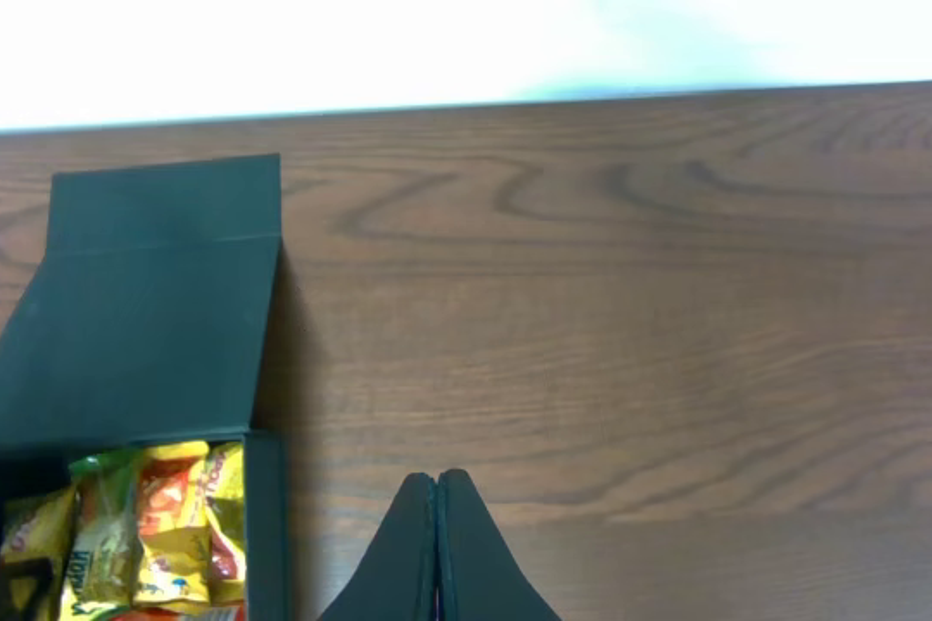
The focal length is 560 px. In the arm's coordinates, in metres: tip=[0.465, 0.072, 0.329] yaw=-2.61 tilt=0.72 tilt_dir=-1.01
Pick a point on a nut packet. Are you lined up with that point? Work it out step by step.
Nut packet: pixel (175, 533)
Where the gripper would land if it went straight down: (441, 483)
Offset right in the image ≈ -0.178 m
Offset up in the image ≈ -0.034 m
Image right, in the arm's axes = (cos(yaw), sin(yaw)) = (cos(-2.61), sin(-2.61)) = (-0.862, -0.507)
Image up, in the arm's axes = (-sin(yaw), cos(yaw)) = (0.507, -0.862)
Move = offset right × image right + offset up × image up = -0.178 × (-0.862, -0.507) + (-0.034) × (0.507, -0.862) = (0.136, 0.120) m
Goal = tip + move = (0.465, 0.072) + (0.136, 0.120) = (0.601, 0.192) m
Length of the move = √(0.136² + 0.120²) = 0.181 m
Lined up (within 0.02 m)? 0.181 ≥ 0.02, so no
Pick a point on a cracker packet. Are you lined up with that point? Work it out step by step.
Cracker packet: pixel (40, 516)
Where the gripper would land if it went straight down: (441, 483)
Offset right in the image ≈ -0.266 m
Offset up in the image ≈ -0.024 m
Image right, in the arm's axes = (cos(yaw), sin(yaw)) = (cos(-2.61), sin(-2.61)) = (-0.862, -0.507)
Image up, in the arm's axes = (-sin(yaw), cos(yaw)) = (0.507, -0.862)
Move = offset right × image right + offset up × image up = -0.266 × (-0.862, -0.507) + (-0.024) × (0.507, -0.862) = (0.217, 0.156) m
Goal = tip + move = (0.465, 0.072) + (0.217, 0.156) = (0.682, 0.228) m
Length of the move = √(0.217² + 0.156²) = 0.267 m
Lined up (within 0.02 m)? 0.267 ≥ 0.02, so no
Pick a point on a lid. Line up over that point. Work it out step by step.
Lid: pixel (125, 363)
Where the gripper would land if it went straight down: (441, 483)
Offset right in the image ≈ -0.220 m
Offset up in the image ≈ 0.078 m
Image right, in the arm's axes = (cos(yaw), sin(yaw)) = (cos(-2.61), sin(-2.61)) = (-0.862, -0.507)
Image up, in the arm's axes = (-sin(yaw), cos(yaw)) = (0.507, -0.862)
Move = offset right × image right + offset up × image up = -0.220 × (-0.862, -0.507) + 0.078 × (0.507, -0.862) = (0.229, 0.044) m
Goal = tip + move = (0.465, 0.072) + (0.229, 0.044) = (0.694, 0.116) m
Length of the move = √(0.229² + 0.044²) = 0.233 m
Already lined up (within 0.02 m)? 0.233 ≥ 0.02, so no
